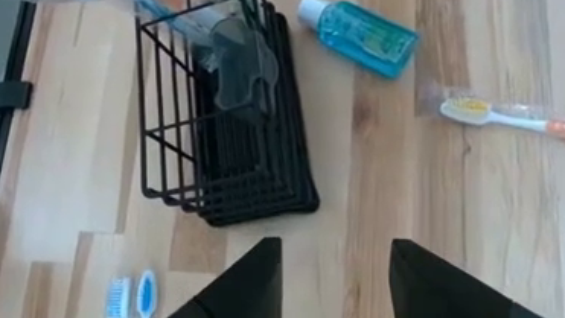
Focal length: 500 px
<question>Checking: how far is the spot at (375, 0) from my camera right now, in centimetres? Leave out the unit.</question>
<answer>37.6</answer>
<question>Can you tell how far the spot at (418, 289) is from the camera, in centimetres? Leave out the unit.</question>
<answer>8.3</answer>
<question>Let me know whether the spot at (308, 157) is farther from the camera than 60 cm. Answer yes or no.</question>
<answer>no</answer>
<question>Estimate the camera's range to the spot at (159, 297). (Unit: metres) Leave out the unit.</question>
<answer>0.364</answer>
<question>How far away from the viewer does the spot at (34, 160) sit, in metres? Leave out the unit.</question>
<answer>0.438</answer>
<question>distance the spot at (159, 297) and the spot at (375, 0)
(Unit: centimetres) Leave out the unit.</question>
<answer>27.6</answer>
